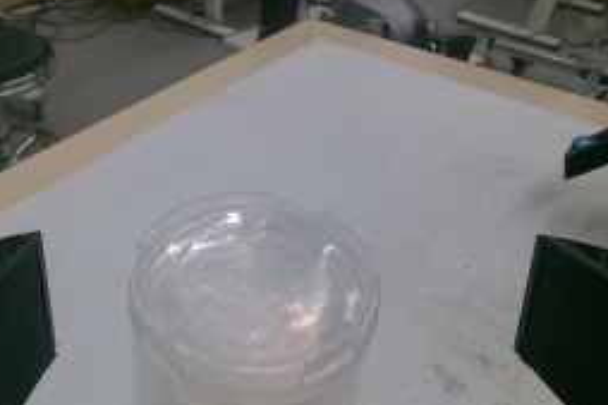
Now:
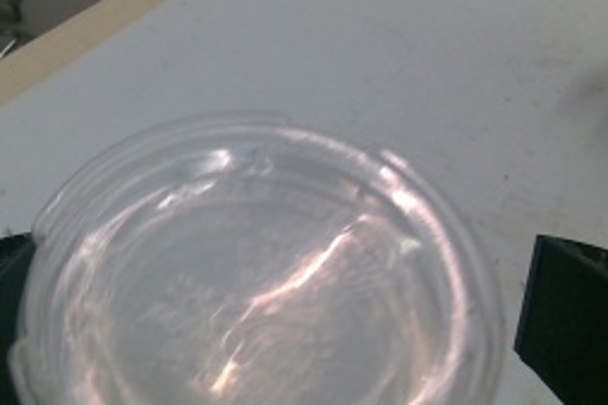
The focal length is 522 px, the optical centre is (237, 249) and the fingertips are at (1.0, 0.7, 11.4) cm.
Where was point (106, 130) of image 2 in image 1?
[127, 216]
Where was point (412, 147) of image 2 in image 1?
[388, 239]
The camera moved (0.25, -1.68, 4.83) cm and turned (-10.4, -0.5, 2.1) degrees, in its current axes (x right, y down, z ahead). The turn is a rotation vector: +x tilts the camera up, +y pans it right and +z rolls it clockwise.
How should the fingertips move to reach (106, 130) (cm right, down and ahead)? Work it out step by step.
Same point in image 1: (127, 216)
Lens distortion: small
Without the rotation = (127, 216) rotated by (10.4, 0.5, -2.1) degrees = (126, 123)
Shift in x = 126 - 106 = 20 px
Pixels from centre = 126 - 237 = -111 px
Depth = (focal length × move right - pixels from centre × move ahead) / shift = (522 × 0.25 - (-111) × 4.83) / 20 = (130.5 - (-536.13)) / 20 = 666.63 / 20 = 33.3 cm
Right of the camera = (x - centre x) × depth / focal length = (106 - 237) × 33.3 / 522 = -8.4 cm
Down from the camera = (y - centre y) × depth / focal length = (130 - 249) × 33.3 / 522 = -7.6 cm
Offset = (right, down, depth) - fingertips = (-8.4, -7.6, 33.3) - (1.0, 0.7, 11.4) = (-9.4, -8.3, 21.9) cm
Between the fingers? no
